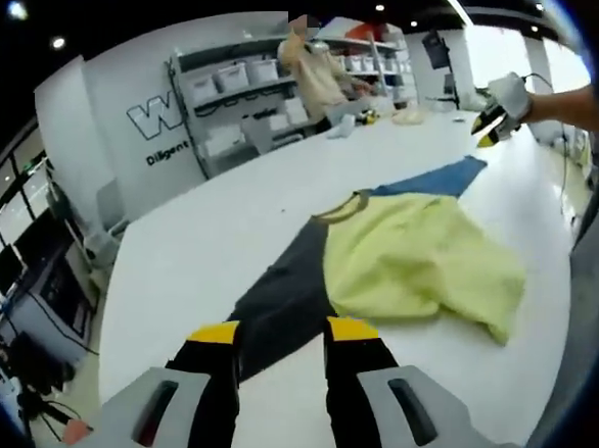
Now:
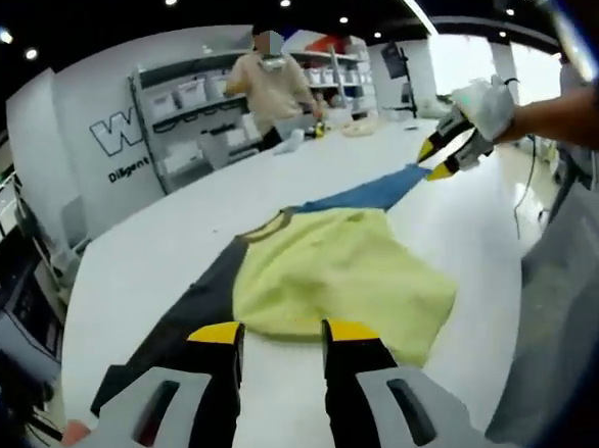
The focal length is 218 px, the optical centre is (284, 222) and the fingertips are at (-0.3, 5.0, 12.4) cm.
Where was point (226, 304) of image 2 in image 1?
[318, 287]
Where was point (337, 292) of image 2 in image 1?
[443, 272]
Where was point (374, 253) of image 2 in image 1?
[466, 236]
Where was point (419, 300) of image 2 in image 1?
[508, 281]
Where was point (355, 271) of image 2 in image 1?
[453, 253]
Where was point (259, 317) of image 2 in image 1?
[359, 300]
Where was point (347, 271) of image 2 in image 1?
[447, 253]
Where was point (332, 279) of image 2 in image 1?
[437, 259]
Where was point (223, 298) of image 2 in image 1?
[311, 280]
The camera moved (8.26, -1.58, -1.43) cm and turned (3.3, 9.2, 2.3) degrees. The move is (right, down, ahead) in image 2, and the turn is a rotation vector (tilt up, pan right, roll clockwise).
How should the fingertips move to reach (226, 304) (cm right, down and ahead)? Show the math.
Same point in image 1: (318, 287)
Lens distortion: too large to triangulate
Depth: about 27.9 cm
Right of the camera: about -8.1 cm
Down from the camera: about 11.4 cm
Offset = (right, down, depth) - fingertips = (-8.1, 11.4, 27.9) - (-0.3, 5.0, 12.4) = (-7.8, 6.4, 15.5) cm
Between the fingers? no
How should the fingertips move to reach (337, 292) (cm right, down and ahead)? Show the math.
Same point in image 1: (443, 272)
Lens distortion: too large to triangulate
Depth: about 20.6 cm
Right of the camera: about 5.3 cm
Down from the camera: about 7.0 cm
Offset = (right, down, depth) - fingertips = (5.3, 7.0, 20.6) - (-0.3, 5.0, 12.4) = (5.6, 2.0, 8.2) cm
Between the fingers? no
